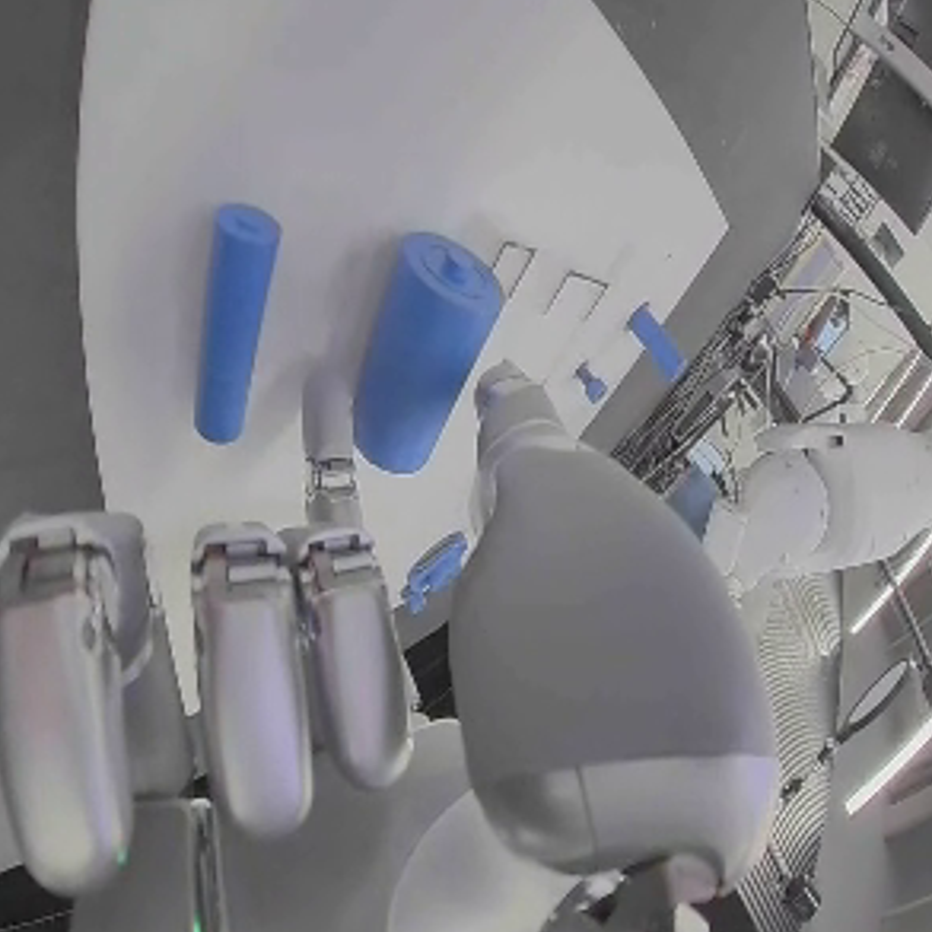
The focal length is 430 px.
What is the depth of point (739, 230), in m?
0.31
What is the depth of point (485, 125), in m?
0.11
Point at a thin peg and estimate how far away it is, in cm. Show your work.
Pixel: (236, 322)
Endpoints: (219, 444), (249, 207)
Span in the image = √((249 − 219)² + (444 − 207)²) = 239 px
Real span ≈ 5.2 cm
Distance from the camera = focal length × real span ÷ span in the image = 430 × 5.2 ÷ 239 = 9.4 cm
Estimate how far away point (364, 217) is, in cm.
10.9
